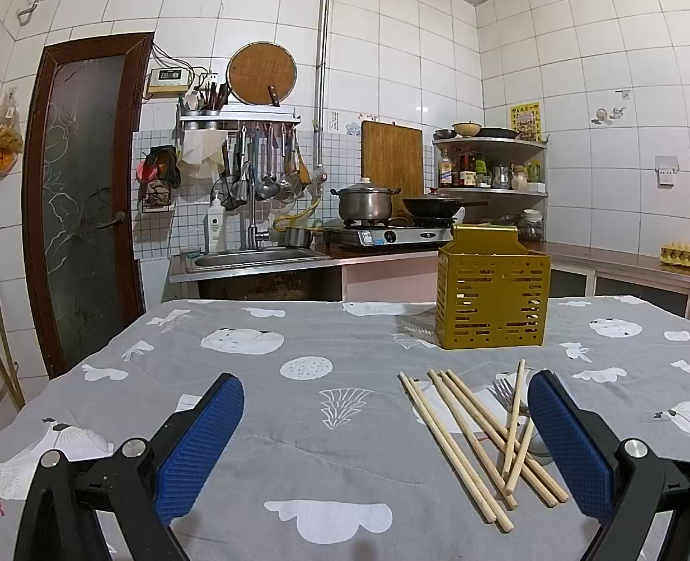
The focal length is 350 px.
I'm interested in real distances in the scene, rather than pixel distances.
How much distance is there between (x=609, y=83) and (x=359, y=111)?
5.057 ft

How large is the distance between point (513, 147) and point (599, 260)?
3.469 ft

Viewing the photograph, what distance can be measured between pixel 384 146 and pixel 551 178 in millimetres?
1092

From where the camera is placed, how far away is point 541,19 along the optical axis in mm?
1591

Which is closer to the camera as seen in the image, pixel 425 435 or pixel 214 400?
pixel 214 400

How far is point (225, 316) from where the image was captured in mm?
576

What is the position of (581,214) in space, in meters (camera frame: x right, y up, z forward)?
(1.415, 0.404, 1.712)

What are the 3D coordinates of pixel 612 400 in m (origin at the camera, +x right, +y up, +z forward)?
(0.275, -0.128, 0.265)

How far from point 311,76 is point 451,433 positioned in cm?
186.7

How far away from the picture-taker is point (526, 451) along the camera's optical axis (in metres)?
0.22

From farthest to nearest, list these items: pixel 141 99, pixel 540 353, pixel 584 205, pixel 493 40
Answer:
pixel 493 40 → pixel 584 205 → pixel 141 99 → pixel 540 353

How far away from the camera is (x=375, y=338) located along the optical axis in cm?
48.3

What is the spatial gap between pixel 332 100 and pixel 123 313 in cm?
154.2

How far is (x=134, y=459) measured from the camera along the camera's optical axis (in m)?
0.06

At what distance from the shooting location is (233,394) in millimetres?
105

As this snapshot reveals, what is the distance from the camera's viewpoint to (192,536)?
154 mm

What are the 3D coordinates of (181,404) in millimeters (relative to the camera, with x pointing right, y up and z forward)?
(-164, -121, 300)

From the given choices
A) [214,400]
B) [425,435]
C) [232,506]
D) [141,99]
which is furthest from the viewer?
[141,99]

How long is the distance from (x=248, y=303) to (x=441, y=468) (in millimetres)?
511

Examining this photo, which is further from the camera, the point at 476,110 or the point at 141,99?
the point at 476,110

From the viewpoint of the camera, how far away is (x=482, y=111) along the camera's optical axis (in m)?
2.26

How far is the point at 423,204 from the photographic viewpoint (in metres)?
1.67

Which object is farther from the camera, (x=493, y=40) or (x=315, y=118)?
(x=493, y=40)
